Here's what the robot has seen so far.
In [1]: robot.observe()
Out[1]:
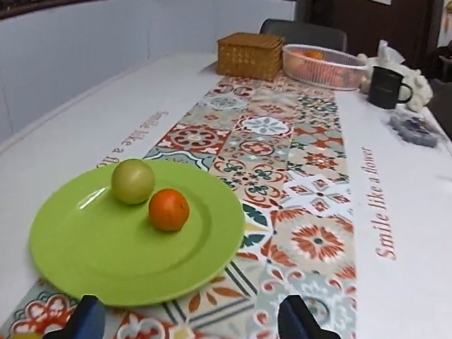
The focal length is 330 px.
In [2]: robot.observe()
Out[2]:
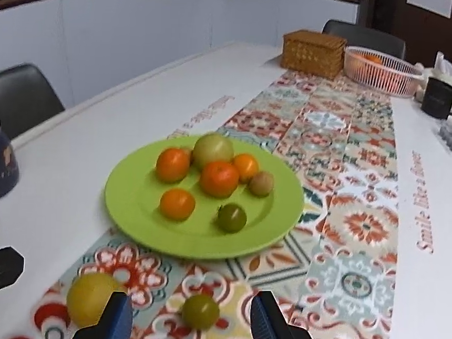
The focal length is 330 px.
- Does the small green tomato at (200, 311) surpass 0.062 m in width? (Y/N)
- N
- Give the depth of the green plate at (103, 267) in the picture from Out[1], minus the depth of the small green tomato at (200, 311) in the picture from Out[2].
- 0.058 m
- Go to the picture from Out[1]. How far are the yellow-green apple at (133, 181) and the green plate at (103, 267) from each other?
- Approximately 0.098 m
